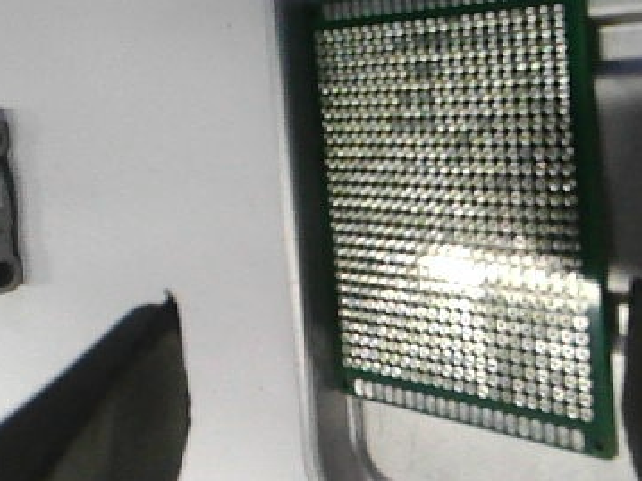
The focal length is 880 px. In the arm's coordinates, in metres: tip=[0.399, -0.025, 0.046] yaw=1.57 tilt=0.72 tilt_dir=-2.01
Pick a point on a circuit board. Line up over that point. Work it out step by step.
Circuit board: pixel (460, 127)
Where the gripper would land: (548, 296)
Offset right in the picture ≈ -0.016 m
Offset up in the picture ≈ 0.027 m
Picture right, in the arm's axes = (cos(yaw), sin(yaw)) = (cos(1.57), sin(1.57)) = (0.001, 1.000)
Picture up, in the arm's axes = (-sin(yaw), cos(yaw)) = (-1.000, 0.001)
Move = offset right × picture right + offset up × picture up = -0.016 × (0.001, 1.000) + 0.027 × (-1.000, 0.001) = (-0.027, -0.016) m
Target = tip + move = (0.399, -0.025) + (-0.027, -0.016) = (0.372, -0.041) m
Distance to move = √((-0.027)² + (-0.016)²) = 0.031 m
Lined up already (within 0.02 m)? 0.031 ≥ 0.02, so no
